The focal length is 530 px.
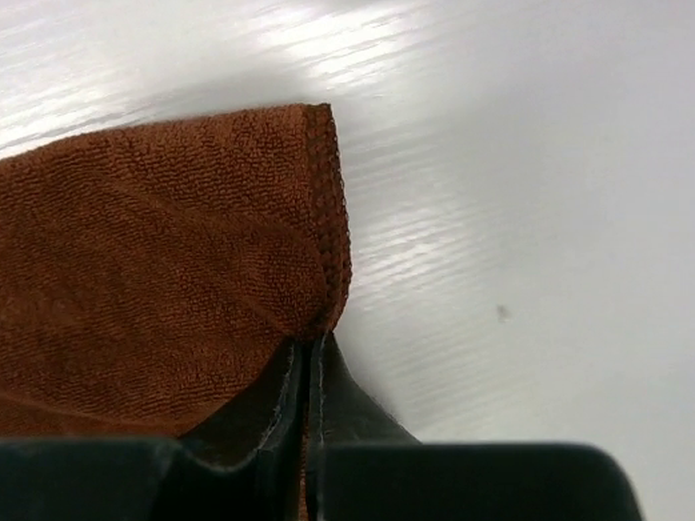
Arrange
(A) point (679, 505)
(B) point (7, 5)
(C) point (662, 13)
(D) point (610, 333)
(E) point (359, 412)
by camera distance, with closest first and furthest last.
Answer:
(E) point (359, 412), (B) point (7, 5), (C) point (662, 13), (D) point (610, 333), (A) point (679, 505)

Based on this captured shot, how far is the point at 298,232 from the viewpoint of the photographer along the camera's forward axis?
0.480 feet

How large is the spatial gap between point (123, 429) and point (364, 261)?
0.304 feet

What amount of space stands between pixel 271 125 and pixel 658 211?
0.443 feet

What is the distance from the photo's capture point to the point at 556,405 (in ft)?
0.654

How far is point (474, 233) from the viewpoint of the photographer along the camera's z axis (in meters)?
0.175

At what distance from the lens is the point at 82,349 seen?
155 millimetres

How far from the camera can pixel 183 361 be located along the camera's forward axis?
0.157 meters

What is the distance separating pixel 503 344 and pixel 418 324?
0.109ft

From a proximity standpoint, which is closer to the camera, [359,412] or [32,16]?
[359,412]

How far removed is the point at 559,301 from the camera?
0.614 ft

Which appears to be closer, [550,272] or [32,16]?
[32,16]

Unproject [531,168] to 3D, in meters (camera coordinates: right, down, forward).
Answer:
(0.059, -0.029, 0.172)

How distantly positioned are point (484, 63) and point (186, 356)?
0.126 m

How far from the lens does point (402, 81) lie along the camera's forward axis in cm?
15.8

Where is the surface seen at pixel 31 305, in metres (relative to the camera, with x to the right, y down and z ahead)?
(-0.093, 0.013, 0.150)

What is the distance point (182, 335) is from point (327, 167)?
6.6cm

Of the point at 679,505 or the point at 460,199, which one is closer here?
the point at 460,199

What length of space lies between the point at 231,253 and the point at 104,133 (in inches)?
1.84

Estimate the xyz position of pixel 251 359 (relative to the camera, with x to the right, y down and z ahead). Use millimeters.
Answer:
(-29, 30, 157)

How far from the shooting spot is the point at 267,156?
0.466ft

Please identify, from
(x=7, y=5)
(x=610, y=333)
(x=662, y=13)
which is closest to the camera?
(x=7, y=5)

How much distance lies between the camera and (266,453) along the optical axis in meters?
0.067
